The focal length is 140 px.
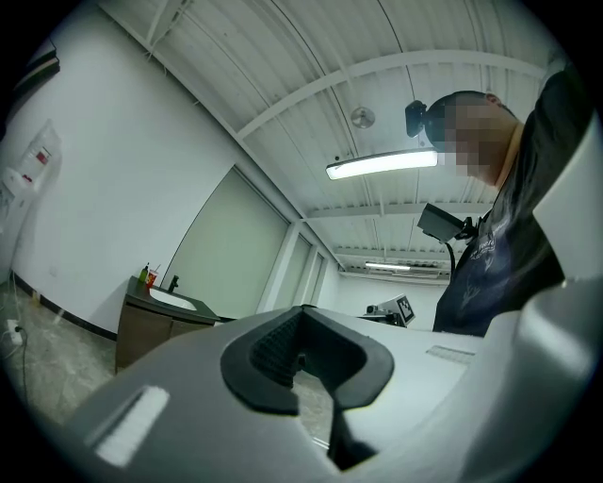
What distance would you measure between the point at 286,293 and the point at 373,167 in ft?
8.07

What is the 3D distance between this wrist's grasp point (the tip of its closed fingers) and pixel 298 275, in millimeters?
2908

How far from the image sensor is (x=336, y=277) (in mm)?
4075

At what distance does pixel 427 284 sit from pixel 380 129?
3768mm

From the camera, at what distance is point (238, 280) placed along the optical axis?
185.4 centimetres

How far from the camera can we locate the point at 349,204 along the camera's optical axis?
218.1 cm

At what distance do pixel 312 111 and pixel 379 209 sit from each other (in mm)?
1547

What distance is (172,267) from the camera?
1221 millimetres

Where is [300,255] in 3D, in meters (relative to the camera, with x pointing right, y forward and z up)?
(0.016, 2.978, -0.390)

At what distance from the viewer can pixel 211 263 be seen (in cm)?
157.3

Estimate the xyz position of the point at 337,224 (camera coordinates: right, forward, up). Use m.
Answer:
(0.745, 2.710, 0.243)

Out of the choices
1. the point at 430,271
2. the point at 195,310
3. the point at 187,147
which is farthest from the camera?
the point at 430,271

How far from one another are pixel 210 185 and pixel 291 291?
2.28m

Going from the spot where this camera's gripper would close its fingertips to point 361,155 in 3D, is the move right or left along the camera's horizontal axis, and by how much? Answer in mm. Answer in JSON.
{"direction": "right", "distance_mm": 693}

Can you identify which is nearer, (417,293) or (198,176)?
(198,176)

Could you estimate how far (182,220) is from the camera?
118.5 centimetres

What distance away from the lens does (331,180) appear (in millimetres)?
1902

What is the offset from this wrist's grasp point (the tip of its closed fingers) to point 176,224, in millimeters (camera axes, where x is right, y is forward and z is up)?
(-1198, 1030, 166)

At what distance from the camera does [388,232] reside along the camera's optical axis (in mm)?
2403

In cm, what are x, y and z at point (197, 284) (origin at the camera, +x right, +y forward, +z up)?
(-118.7, 141.9, -55.9)

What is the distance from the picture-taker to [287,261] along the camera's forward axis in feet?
7.99

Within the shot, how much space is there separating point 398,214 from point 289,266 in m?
2.04

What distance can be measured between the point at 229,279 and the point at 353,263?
336.8cm

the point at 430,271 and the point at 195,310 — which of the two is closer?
the point at 195,310

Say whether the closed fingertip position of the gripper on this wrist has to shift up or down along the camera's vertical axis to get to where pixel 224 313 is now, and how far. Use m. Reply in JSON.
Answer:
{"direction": "down", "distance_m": 0.978}

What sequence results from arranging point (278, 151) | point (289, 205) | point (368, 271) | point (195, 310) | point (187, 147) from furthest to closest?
point (368, 271), point (289, 205), point (278, 151), point (187, 147), point (195, 310)

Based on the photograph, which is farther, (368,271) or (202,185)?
(368,271)
